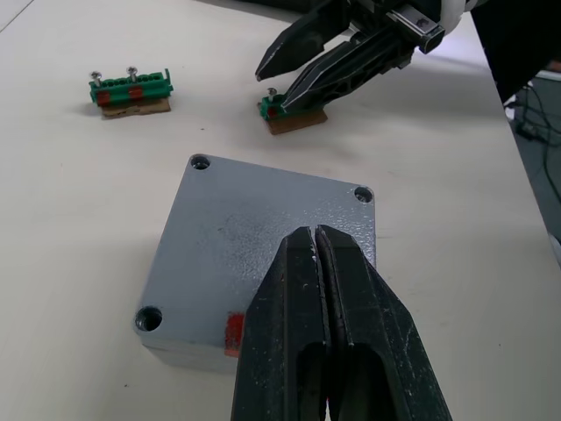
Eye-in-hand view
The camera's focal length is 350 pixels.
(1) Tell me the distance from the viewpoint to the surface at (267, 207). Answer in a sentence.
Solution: The range from the camera to the surface at (267, 207) is 5.1 in.
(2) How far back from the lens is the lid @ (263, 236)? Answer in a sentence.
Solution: Relative to the camera, the lid @ (263, 236) sits at a depth of 4.8 in.
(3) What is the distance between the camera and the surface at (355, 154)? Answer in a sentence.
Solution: Along the camera's viewing axis, the surface at (355, 154) is 8.9 in out.
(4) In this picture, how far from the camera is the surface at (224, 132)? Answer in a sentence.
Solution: The surface at (224, 132) appears at a camera distance of 8.9 in.
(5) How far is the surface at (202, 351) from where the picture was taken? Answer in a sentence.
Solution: The surface at (202, 351) appears at a camera distance of 4.3 in.
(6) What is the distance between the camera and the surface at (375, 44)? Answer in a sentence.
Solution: The camera sees the surface at (375, 44) at a depth of 7.5 in.
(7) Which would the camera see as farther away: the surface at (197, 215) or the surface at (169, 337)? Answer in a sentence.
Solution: Comparing the surface at (197, 215) with the surface at (169, 337), the object at greater depth is the surface at (197, 215).
